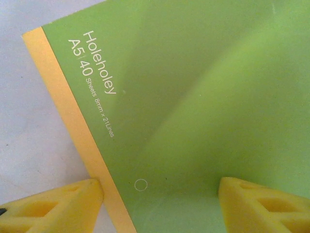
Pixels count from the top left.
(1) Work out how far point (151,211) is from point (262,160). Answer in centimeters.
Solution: About 6 centimeters apart.
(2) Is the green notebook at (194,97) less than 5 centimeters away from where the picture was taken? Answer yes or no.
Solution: no
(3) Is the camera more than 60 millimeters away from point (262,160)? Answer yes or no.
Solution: yes
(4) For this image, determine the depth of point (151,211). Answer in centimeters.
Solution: Point (151,211) sits about 10 centimeters away.
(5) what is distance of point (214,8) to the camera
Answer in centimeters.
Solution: It's about 8 centimeters away.
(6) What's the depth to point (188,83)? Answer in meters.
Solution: It's 0.08 meters away.
